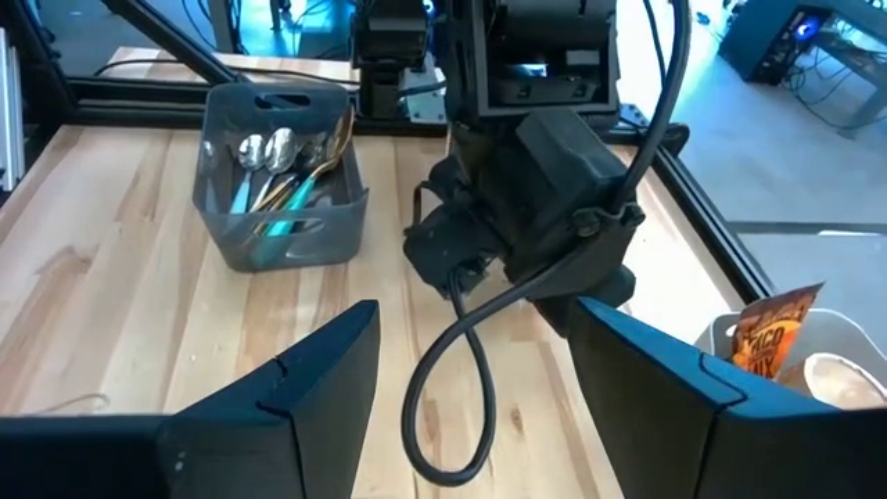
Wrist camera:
can u tell if the dark grey utensil bin seen at [322, 243] is left or right of gripper left
Advance the TCP 20 cm along its approach direction: would it remain short of the dark grey utensil bin seen at [322, 243]? Reply YES or NO. YES
